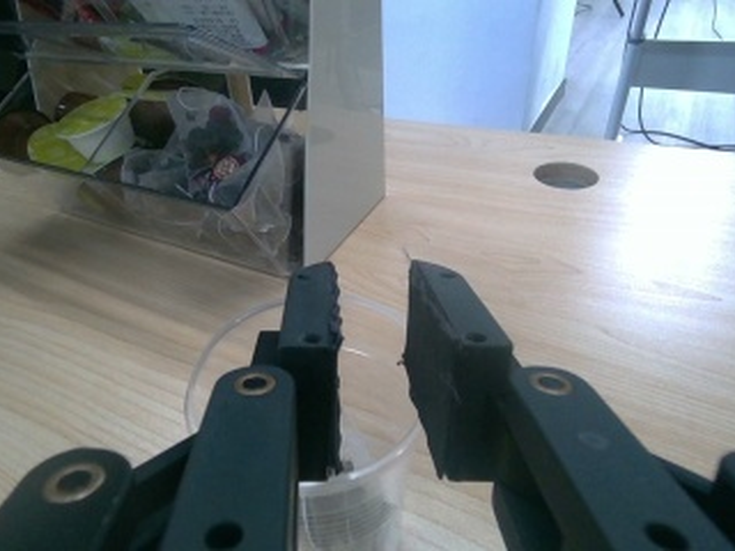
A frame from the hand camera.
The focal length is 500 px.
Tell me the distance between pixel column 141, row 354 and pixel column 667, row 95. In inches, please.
99.1 inches.
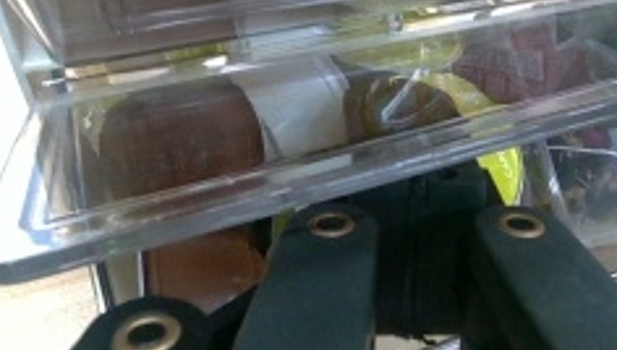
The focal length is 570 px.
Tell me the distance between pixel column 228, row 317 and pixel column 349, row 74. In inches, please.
4.3 inches.
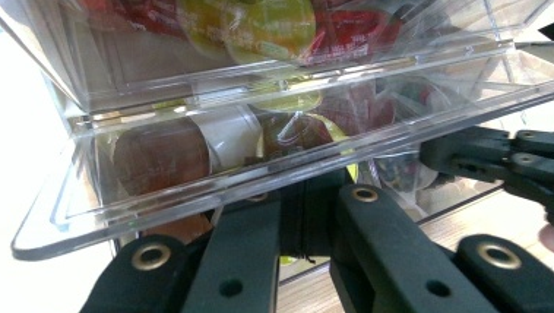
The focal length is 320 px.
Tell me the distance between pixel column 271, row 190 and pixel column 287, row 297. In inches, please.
6.2 inches.
